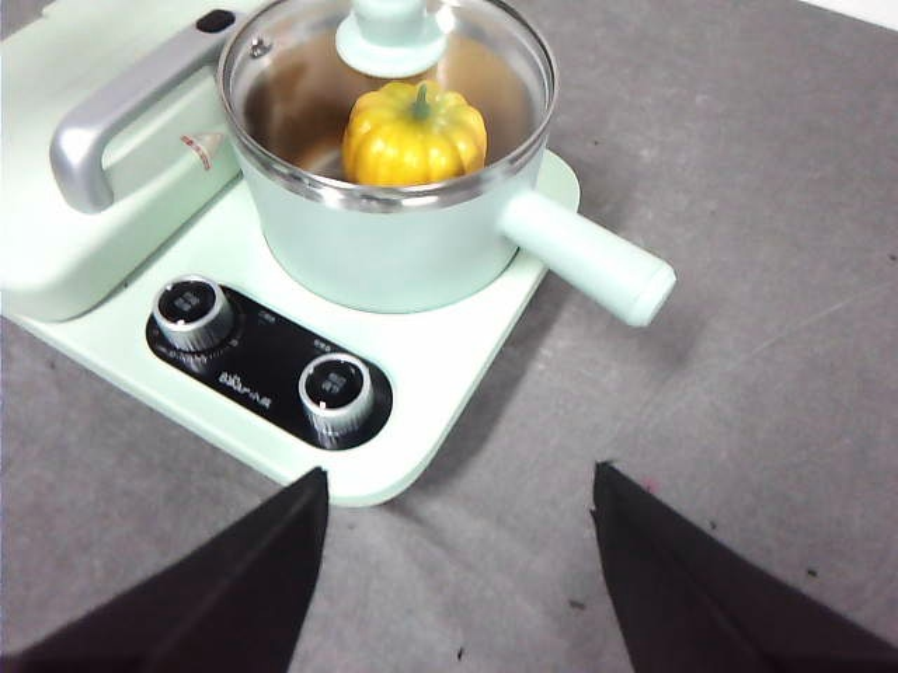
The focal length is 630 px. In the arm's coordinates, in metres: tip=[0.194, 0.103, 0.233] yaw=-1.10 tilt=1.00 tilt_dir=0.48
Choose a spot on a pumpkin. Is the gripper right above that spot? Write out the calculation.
Pumpkin: pixel (414, 133)
Spot straight below the gripper: (459, 668)
Gap right in the picture: about -0.026 m
Gap up in the picture: about 0.233 m
Picture right, in the arm's axes = (cos(yaw), sin(yaw)) = (cos(-1.10), sin(-1.10)) = (0.454, -0.891)
Picture up, in the arm's axes = (-sin(yaw), cos(yaw)) = (0.891, 0.454)
Move = gap right * picture right + gap up * picture up = -0.026 * (0.454, -0.891) + 0.233 * (0.891, 0.454) = (0.196, 0.129) m
Goal = tip + move = (0.194, 0.103) + (0.196, 0.129) = (0.390, 0.232) m
Length of the move = sqrt(0.196^2 + 0.129^2) = 0.235 m
Lined up (within 0.02 m)? 0.235 >= 0.02, so no
